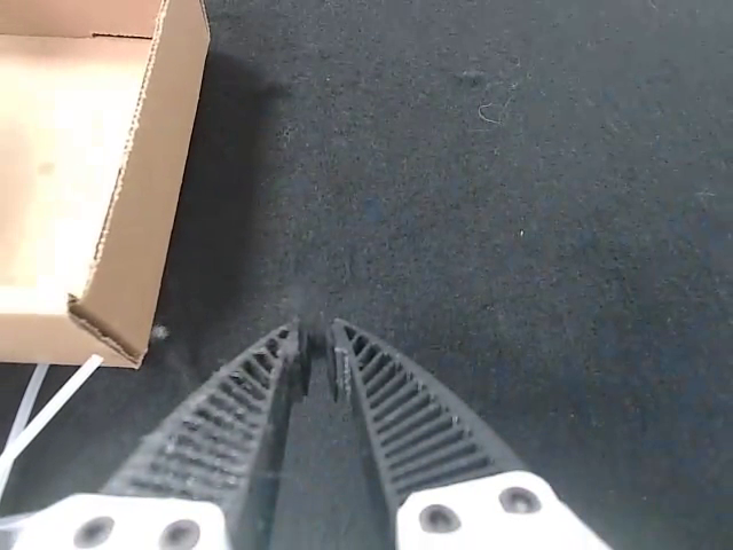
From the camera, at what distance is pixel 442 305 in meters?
0.19

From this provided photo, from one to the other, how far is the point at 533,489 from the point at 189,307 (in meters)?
0.14

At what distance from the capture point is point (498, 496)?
7.9 cm

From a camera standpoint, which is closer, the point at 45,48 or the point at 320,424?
the point at 320,424

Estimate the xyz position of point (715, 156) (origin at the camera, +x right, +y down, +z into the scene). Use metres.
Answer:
(0.159, -0.050, 0.233)

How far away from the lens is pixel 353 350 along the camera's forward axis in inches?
4.84

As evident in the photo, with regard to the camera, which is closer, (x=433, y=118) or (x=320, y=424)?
(x=320, y=424)

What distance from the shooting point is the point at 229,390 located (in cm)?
10.6

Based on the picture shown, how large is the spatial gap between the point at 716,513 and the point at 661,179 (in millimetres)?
132

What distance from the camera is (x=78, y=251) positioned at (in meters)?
0.19

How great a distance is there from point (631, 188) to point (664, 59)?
0.287 ft

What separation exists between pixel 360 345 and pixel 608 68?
0.21m

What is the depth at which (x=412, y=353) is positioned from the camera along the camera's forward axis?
0.18 meters

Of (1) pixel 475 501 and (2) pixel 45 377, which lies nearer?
(1) pixel 475 501

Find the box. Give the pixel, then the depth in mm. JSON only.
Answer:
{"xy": [127, 219], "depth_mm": 155}

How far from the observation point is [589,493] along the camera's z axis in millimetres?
167

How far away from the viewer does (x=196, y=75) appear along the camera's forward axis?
21.8cm

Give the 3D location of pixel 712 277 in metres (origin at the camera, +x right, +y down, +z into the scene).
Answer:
(0.139, 0.003, 0.205)
